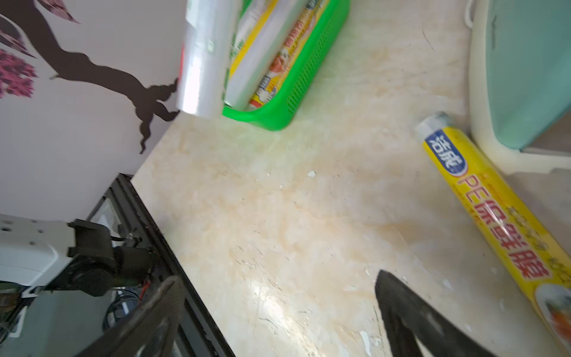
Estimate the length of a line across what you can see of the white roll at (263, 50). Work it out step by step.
Actual size ≈ 4.6 cm
Edge pixels: (252, 43), (274, 57)
Size in pixels = sqrt((274 - 252)^2 + (57 - 43)^2) = 26 px
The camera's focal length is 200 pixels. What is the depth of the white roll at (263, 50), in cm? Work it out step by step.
Depth = focal length * actual size / size in pixels = 200 * 4.6 / 26 = 35.4 cm
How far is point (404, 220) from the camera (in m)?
0.248
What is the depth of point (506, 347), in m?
0.182
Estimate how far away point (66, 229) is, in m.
0.283
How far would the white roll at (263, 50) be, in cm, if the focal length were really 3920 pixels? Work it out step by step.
Depth = focal length * actual size / size in pixels = 3920 * 4.6 / 26 = 693.5 cm
